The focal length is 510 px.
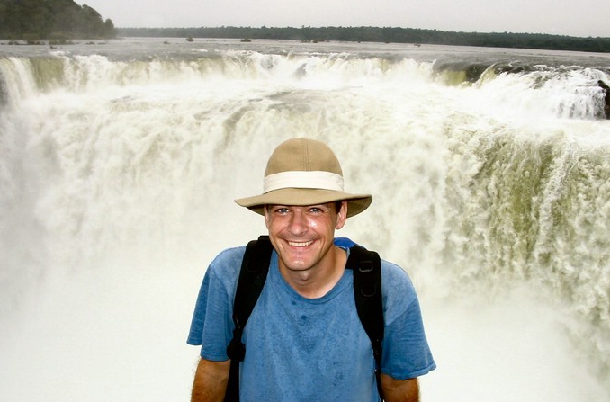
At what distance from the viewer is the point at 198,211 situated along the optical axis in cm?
848

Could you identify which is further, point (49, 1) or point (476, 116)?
point (49, 1)

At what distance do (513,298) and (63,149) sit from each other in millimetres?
7408

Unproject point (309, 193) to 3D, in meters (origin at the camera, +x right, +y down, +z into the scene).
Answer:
(0.01, -0.02, 1.41)

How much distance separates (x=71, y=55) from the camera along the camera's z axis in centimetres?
1272

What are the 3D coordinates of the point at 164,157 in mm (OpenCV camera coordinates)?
(-2341, -718, 8542)

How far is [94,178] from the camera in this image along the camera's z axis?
8.61 meters

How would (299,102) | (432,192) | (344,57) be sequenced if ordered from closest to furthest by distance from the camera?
(432,192), (299,102), (344,57)

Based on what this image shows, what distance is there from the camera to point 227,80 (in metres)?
12.9

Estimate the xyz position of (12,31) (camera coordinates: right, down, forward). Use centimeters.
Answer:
(-2102, -1220, 3682)

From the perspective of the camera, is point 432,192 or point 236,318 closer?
point 236,318

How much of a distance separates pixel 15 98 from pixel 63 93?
3.26ft

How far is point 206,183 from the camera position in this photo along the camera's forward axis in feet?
27.9

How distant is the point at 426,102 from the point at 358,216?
9.41 ft

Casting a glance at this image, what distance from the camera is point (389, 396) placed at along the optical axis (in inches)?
60.7

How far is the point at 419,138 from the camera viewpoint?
24.5ft

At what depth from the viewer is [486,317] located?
6486 millimetres

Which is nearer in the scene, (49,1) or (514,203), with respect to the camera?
(514,203)

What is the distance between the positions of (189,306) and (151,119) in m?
3.50

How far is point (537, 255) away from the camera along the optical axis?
6.23 metres

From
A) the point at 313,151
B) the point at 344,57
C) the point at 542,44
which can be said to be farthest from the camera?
the point at 542,44

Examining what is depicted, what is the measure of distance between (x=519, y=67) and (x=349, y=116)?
4843 mm

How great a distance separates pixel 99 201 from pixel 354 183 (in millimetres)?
4239
